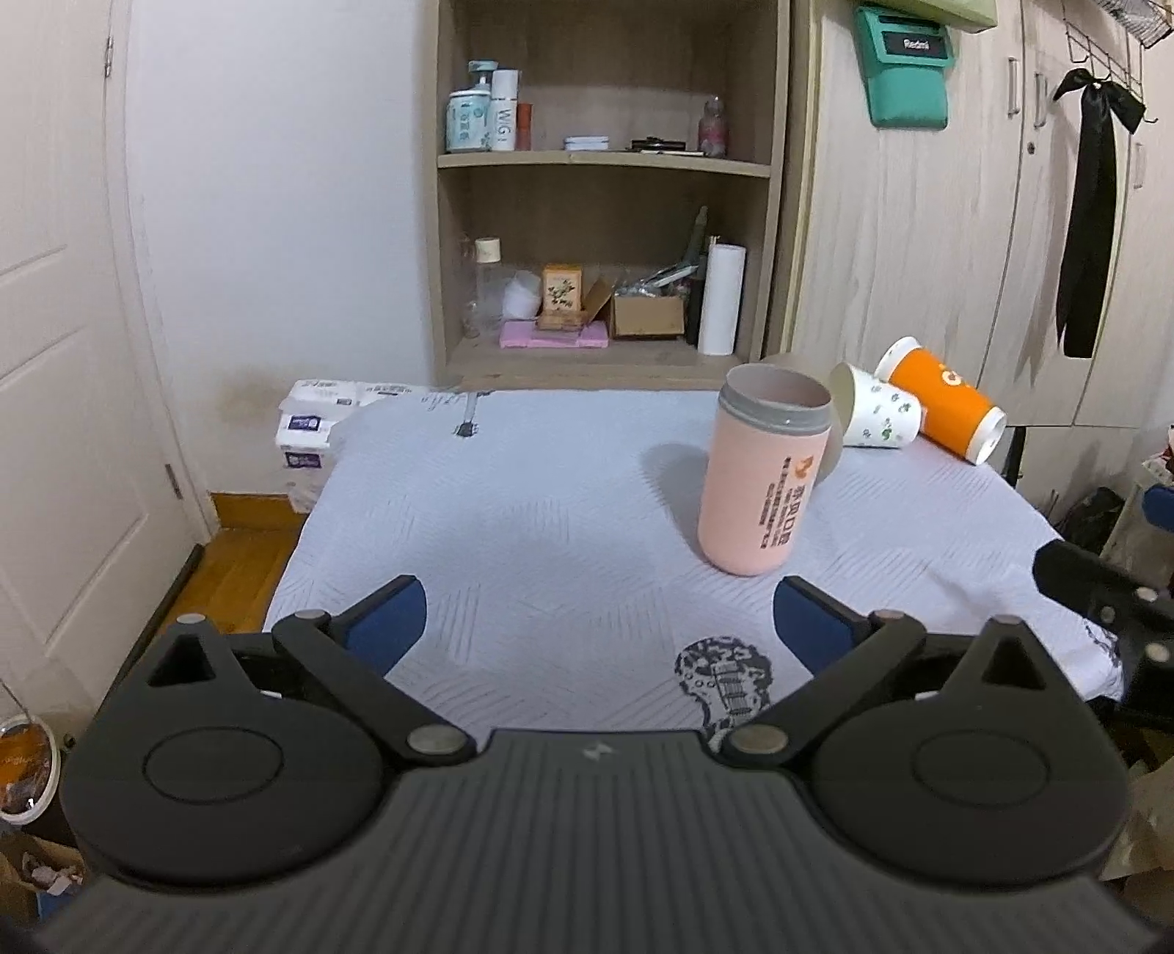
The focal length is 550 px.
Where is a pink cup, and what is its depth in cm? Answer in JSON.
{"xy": [760, 478], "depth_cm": 26.9}
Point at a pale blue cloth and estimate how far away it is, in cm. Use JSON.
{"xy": [529, 529], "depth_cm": 34.1}
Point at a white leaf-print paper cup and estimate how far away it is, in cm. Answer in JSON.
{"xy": [877, 415], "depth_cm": 42.4}
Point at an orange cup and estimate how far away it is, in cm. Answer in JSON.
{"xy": [943, 408], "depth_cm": 44.5}
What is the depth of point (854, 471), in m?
0.421
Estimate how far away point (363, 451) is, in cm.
40.6
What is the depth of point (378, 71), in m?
0.809
